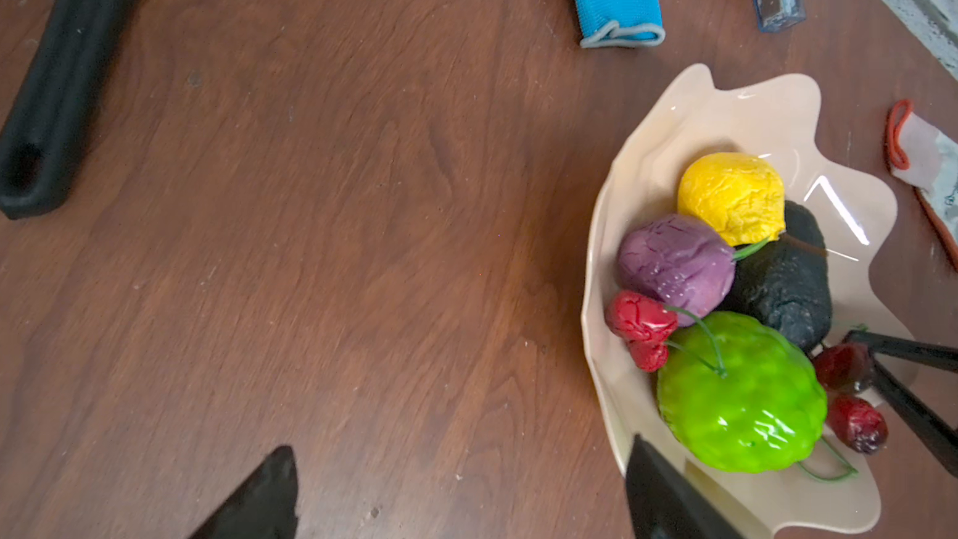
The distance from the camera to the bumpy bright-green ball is 7.9 in.
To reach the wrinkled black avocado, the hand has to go right.
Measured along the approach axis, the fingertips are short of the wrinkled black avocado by 5.4 in.
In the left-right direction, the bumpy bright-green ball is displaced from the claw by 5.4 in to the right.
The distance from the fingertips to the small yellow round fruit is 8.6 in.
